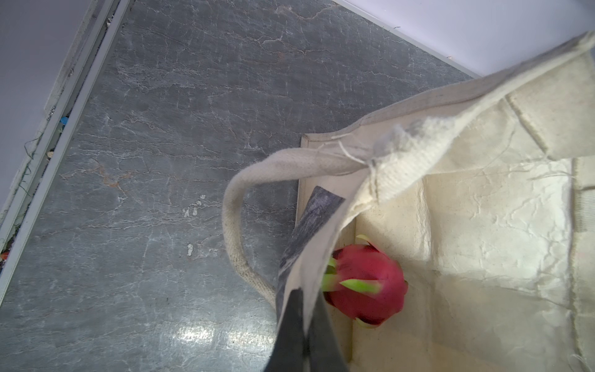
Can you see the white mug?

no

Where in the image do you see a dragon fruit, and how far from the camera (in inches)?

(366, 282), 9.2 inches

